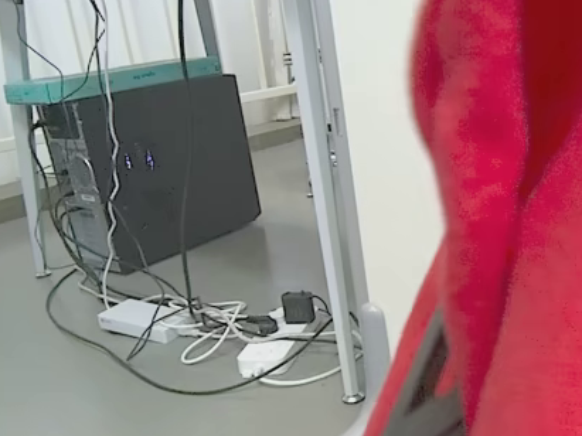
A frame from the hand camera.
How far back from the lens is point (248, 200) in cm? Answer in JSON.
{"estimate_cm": 252}
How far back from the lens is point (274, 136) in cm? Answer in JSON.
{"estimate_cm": 378}
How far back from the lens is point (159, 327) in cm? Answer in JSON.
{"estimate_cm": 166}
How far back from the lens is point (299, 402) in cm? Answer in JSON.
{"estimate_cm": 124}
